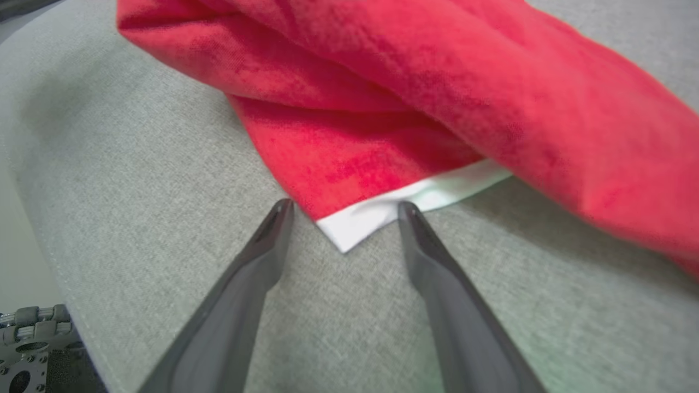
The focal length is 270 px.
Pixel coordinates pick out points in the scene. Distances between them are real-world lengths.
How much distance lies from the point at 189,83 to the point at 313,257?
13.4cm

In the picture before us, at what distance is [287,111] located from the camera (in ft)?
0.417

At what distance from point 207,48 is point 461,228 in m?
0.117

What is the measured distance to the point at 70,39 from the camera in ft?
0.692

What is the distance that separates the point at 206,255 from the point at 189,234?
0.015 metres

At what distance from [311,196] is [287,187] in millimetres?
14

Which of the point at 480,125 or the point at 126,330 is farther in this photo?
the point at 126,330

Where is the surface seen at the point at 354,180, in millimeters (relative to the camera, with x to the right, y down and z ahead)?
(3, -6, 114)

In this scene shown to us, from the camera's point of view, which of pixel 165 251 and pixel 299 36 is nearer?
pixel 299 36

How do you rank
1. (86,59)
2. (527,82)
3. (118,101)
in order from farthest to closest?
(86,59), (118,101), (527,82)

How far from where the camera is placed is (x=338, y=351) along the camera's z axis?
0.321ft

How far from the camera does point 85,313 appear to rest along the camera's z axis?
121 millimetres

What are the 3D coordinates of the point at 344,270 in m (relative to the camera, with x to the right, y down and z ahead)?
(-0.002, 0.031, 0.107)

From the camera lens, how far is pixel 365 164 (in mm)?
115

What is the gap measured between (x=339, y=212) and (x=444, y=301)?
56 millimetres

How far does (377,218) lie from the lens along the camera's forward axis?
0.363ft

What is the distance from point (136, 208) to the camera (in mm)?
136

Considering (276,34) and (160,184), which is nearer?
(276,34)

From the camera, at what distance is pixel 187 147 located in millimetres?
143

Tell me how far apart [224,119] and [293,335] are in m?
0.114

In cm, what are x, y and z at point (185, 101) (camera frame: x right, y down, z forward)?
(-9.6, -5.4, 15.5)

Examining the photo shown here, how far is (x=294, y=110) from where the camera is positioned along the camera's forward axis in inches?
4.99

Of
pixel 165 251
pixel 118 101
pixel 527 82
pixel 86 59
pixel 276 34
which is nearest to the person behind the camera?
pixel 527 82
